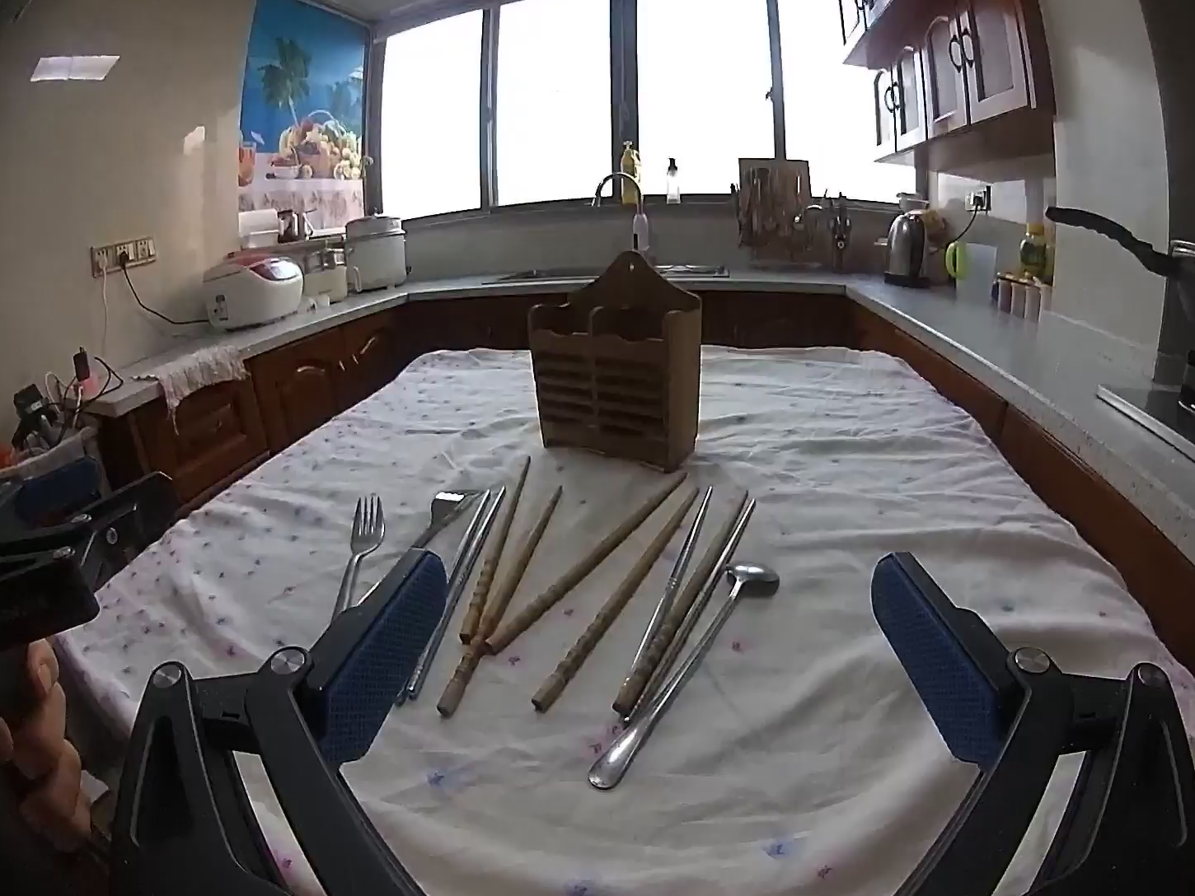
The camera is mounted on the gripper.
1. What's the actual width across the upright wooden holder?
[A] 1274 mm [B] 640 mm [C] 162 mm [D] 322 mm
C
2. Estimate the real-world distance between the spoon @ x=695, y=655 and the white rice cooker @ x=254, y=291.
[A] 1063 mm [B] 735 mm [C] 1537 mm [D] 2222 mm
C
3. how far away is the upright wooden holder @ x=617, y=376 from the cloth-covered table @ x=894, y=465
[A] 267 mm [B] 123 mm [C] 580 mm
A
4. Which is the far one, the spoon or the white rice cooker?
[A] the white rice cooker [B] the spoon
A
